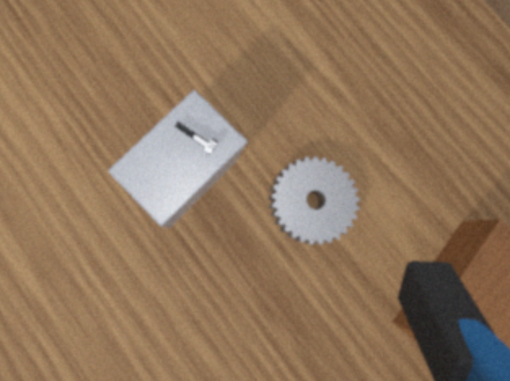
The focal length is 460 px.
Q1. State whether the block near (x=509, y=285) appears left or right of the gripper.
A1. Right

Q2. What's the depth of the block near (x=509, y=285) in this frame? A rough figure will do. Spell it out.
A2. Ten inches

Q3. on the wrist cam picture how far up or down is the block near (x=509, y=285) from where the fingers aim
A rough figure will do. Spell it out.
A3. Five inches down

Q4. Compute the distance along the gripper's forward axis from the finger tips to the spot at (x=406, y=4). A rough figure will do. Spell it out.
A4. Eleven inches

